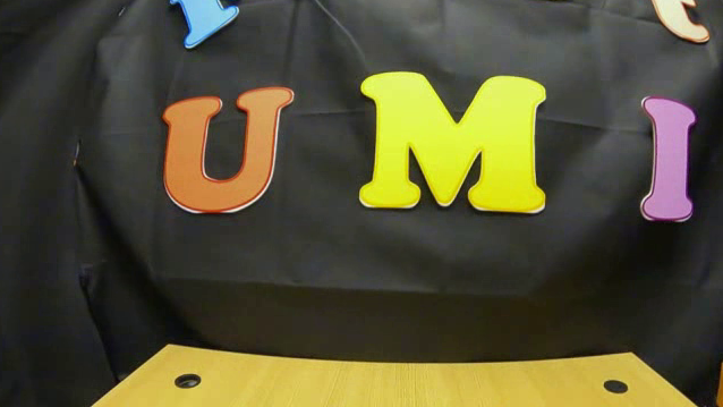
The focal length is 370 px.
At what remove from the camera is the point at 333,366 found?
0.564 meters

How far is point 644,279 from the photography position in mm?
549

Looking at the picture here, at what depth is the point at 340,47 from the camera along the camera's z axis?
668 millimetres

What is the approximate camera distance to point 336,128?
0.654 metres

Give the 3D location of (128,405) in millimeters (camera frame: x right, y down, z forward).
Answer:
(-373, 314, 387)

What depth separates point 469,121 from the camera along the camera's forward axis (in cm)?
62.2

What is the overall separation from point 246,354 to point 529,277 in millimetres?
553

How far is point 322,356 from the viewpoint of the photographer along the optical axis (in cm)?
61.1

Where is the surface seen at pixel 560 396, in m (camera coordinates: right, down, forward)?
(0.310, 0.326, 0.423)

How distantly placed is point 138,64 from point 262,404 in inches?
33.60

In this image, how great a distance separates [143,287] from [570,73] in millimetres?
1011

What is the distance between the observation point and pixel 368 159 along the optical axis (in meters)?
0.641

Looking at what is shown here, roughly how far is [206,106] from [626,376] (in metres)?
1.021

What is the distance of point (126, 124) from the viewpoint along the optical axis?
669 mm

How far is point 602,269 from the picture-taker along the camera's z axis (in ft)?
1.858

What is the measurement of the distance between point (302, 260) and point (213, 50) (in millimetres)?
572

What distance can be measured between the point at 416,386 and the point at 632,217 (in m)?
0.547

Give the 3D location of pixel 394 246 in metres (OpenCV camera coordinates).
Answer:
(0.057, 0.083, 0.617)
